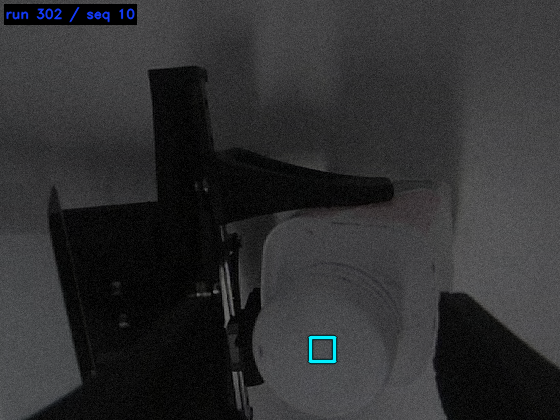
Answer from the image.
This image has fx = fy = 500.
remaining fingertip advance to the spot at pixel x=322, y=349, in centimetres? The spot at pixel x=322, y=349 is 0.7 cm ahead.
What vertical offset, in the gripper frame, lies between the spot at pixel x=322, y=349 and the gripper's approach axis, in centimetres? I'd say 1.1 cm down.
